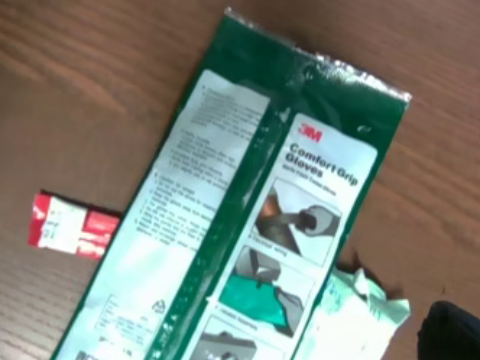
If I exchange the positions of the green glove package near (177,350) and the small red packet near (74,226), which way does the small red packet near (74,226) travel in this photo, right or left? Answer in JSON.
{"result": "right"}
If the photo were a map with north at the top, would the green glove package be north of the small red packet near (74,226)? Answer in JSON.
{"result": "no"}
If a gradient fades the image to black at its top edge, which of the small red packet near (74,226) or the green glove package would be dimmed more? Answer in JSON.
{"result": "the small red packet"}
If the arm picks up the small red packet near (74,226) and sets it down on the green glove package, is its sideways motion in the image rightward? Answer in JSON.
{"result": "yes"}
